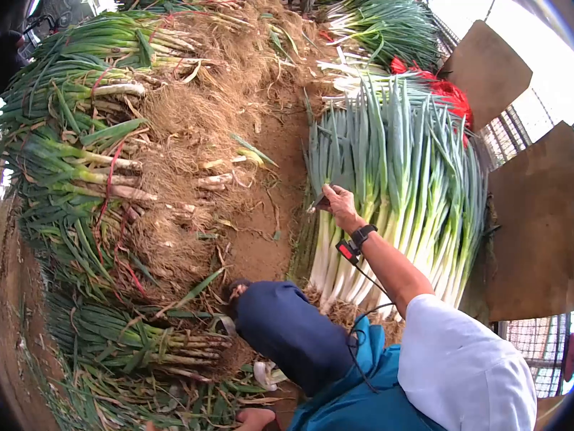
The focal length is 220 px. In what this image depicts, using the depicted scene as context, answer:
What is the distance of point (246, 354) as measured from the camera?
673 mm

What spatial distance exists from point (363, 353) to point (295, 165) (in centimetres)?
77.2

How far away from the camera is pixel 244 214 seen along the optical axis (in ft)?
2.893

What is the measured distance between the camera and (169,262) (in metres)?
0.650

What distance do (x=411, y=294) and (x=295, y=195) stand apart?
0.634 m

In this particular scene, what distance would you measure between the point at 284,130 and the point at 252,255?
2.001 ft

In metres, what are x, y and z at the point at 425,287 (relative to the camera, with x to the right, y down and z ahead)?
(0.259, 0.133, 0.336)

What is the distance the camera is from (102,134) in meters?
0.379

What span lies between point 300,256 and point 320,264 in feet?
0.283

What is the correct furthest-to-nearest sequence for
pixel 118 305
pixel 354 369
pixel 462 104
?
pixel 462 104
pixel 118 305
pixel 354 369

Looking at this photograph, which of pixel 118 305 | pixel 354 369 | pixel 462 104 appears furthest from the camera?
pixel 462 104

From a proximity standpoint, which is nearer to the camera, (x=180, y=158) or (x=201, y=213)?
(x=180, y=158)

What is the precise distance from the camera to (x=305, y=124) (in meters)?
1.056

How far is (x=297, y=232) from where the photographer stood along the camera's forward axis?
2.751 feet

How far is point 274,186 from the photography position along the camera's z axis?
0.907m

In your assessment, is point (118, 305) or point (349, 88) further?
point (349, 88)

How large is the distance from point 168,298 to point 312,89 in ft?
3.988

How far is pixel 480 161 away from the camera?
1.061m

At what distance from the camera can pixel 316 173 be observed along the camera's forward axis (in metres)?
0.873

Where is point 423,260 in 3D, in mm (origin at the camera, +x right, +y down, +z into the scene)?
(458, 150, 622)

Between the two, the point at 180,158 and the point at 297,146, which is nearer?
the point at 180,158

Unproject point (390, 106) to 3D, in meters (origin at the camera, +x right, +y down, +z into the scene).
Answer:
(0.398, -0.415, 0.705)

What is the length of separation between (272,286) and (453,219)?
2.435ft
